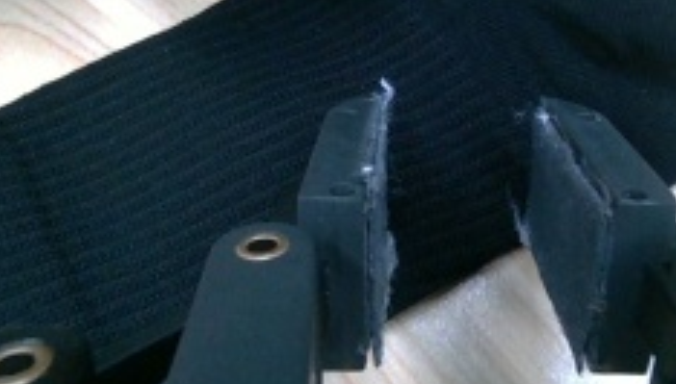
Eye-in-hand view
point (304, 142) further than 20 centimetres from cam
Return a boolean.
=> false
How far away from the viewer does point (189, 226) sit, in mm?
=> roughly 103 millimetres
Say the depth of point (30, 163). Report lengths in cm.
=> roughly 11 centimetres
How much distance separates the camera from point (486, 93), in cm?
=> roughly 10 centimetres
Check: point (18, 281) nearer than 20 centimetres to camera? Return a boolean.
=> true
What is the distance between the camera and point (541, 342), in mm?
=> roughly 102 millimetres
